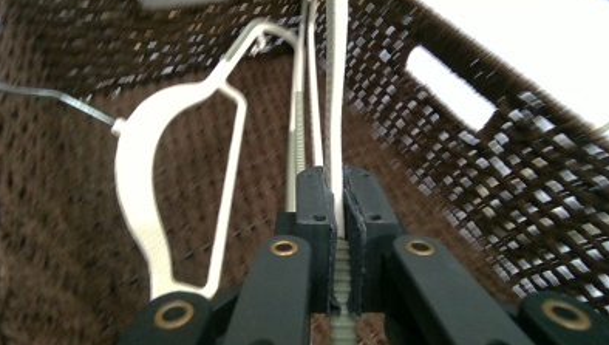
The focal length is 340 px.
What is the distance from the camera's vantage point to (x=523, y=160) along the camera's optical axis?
8.17 inches

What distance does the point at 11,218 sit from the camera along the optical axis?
12.4cm

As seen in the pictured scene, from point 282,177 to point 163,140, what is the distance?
0.104 m

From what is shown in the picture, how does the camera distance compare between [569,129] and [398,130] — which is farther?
[398,130]

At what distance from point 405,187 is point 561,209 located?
4.21 inches

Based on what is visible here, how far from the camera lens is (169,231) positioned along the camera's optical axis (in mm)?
233

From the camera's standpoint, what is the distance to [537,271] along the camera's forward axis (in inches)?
8.80

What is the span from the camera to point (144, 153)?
17.8cm

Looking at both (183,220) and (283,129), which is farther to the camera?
(283,129)

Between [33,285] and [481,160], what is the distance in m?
0.254

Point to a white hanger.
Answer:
(337, 105)

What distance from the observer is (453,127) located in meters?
0.243

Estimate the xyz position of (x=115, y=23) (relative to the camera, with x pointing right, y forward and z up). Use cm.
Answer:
(-15.1, 26.4, 11.8)

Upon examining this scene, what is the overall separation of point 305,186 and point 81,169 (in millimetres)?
220

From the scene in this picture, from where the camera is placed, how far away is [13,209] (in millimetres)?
127

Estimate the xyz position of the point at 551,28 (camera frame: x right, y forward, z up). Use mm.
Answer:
(378, 519, 221)

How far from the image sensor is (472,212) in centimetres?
25.2

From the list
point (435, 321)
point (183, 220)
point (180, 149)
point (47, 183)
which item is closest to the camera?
point (435, 321)
